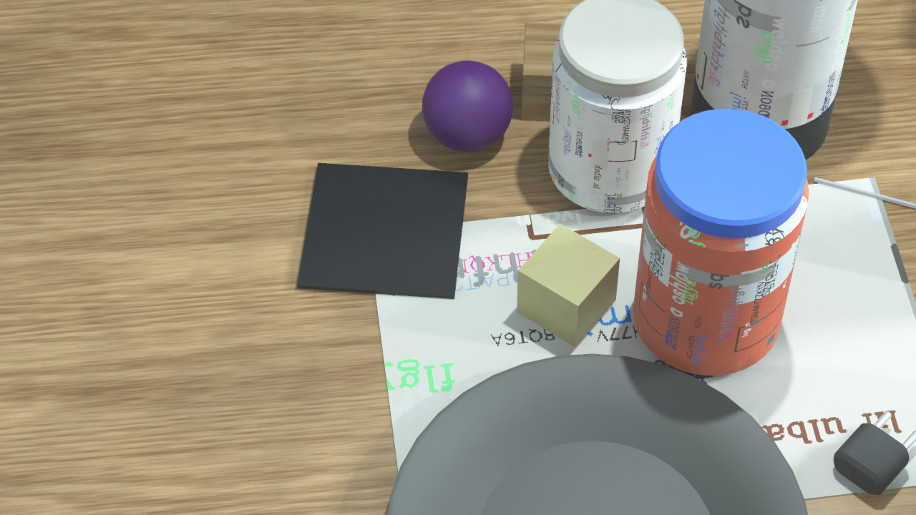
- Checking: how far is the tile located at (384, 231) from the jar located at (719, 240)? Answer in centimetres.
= 24.4
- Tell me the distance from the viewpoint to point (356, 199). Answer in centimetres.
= 119.7
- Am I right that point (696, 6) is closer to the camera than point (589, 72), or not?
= No.
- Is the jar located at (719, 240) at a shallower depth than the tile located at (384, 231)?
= Yes.
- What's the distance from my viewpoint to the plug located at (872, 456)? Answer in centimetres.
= 106.6
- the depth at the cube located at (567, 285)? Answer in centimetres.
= 111.0
